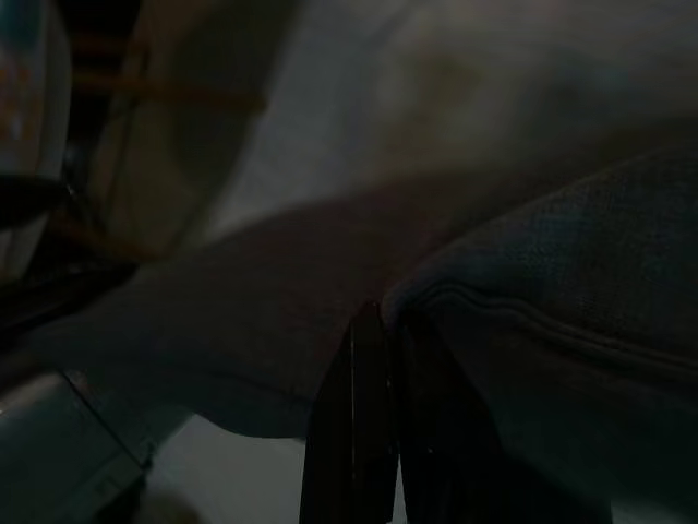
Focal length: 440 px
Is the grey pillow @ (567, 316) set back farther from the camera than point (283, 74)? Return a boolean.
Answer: false
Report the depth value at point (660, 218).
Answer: roughly 9.4cm
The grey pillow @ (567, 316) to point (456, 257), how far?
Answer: roughly 3.1cm
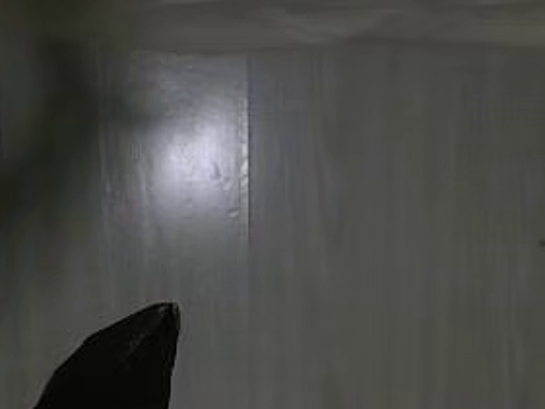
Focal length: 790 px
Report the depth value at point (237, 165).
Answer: roughly 64.3cm
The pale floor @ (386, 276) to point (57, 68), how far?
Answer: roughly 31.4cm
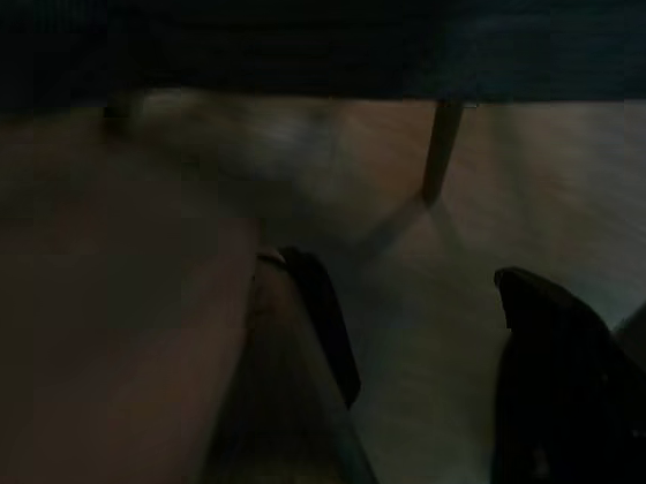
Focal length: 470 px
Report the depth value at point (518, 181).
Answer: roughly 47.7cm
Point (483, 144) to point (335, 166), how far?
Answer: roughly 15.6cm
